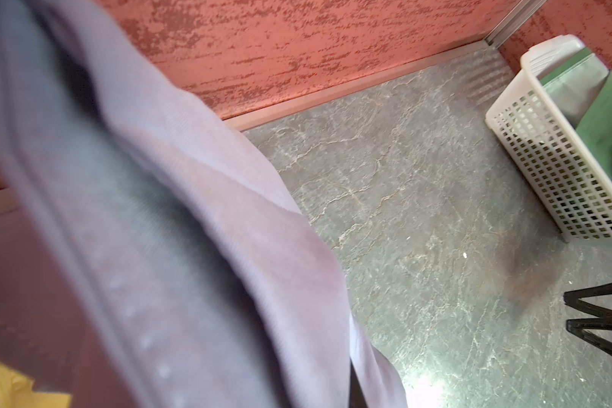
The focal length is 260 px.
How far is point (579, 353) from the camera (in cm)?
39.4
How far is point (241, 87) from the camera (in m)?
0.29
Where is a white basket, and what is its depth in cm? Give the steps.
Location: (590, 210)
Edge pixels: (525, 53), (588, 242)
Size in pixels = sqrt((588 - 525)^2 + (242 - 53)^2) = 199 px
True size ≈ 30.9 cm
Depth = focal length * true size / size in pixels = 260 * 30.9 / 199 = 40.4 cm
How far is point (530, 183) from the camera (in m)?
0.47
